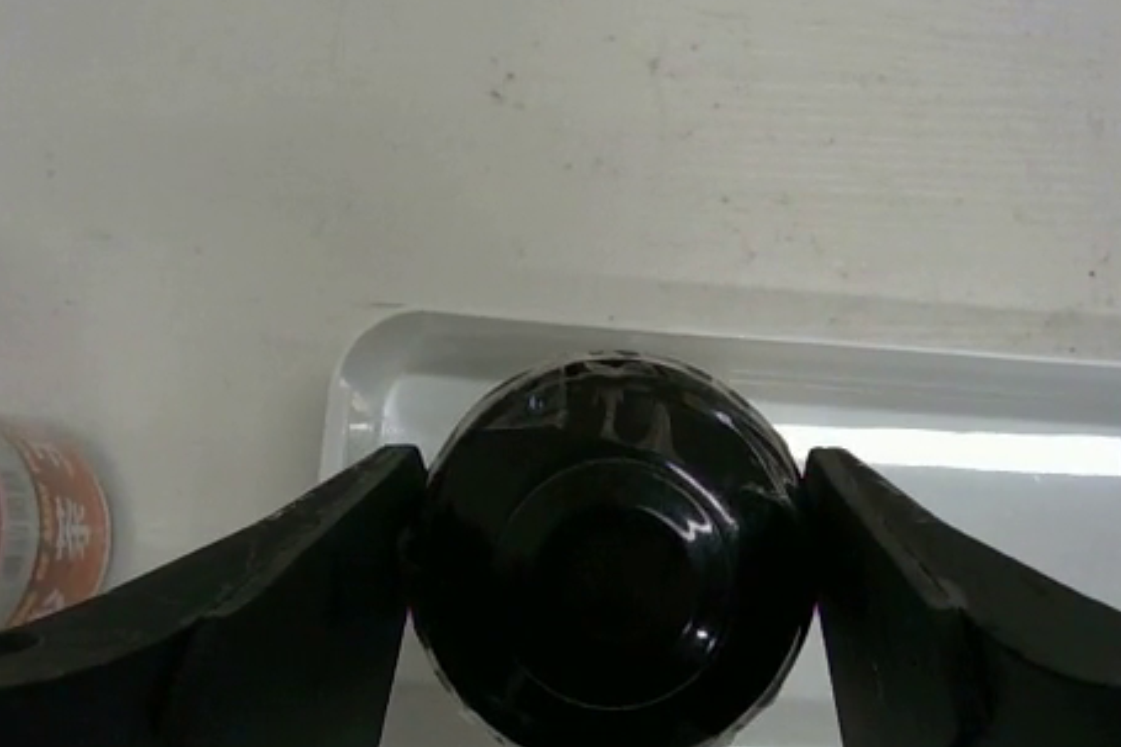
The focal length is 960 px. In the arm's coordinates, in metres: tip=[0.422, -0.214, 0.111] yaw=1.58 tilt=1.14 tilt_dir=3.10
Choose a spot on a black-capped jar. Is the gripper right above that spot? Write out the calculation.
Black-capped jar: at (612, 558)
Going straight down, the gripper lands at: (611, 470)
Error right in the image ≈ -0.002 m
Error up in the image ≈ -0.015 m
Image right, in the arm's axes = (cos(yaw), sin(yaw)) = (cos(1.58), sin(1.58)) = (-0.009, 1.000)
Image up, in the arm's axes = (-sin(yaw), cos(yaw)) = (-1.000, -0.009)
Move = error right × image right + error up × image up = -0.002 × (-0.009, 1.000) + (-0.015) × (-1.000, -0.009) = (0.015, -0.002) m
Goal = tip + move = (0.422, -0.214) + (0.015, -0.002) = (0.437, -0.216) m
Length of the move = √(0.015² + (-0.002)²) = 0.015 m
Lined up (within 0.02 m)? 0.015 < 0.02, so yes
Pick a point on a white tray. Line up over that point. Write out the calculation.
White tray: at (1104, 405)
Going straight down, the gripper lands at: (611, 470)
Error right in the image ≈ 0.133 m
Error up in the image ≈ 0.030 m
Image right, in the arm's axes = (cos(yaw), sin(yaw)) = (cos(1.58), sin(1.58)) = (-0.009, 1.000)
Image up, in the arm's axes = (-sin(yaw), cos(yaw)) = (-1.000, -0.009)
Move = error right × image right + error up × image up = 0.133 × (-0.009, 1.000) + 0.030 × (-1.000, -0.009) = (-0.031, 0.133) m
Goal = tip + move = (0.422, -0.214) + (-0.031, 0.133) = (0.391, -0.081) m
Length of the move = √((-0.031)² + 0.133²) = 0.137 m
Already lined up (within 0.02 m)? 0.137 ≥ 0.02, so no
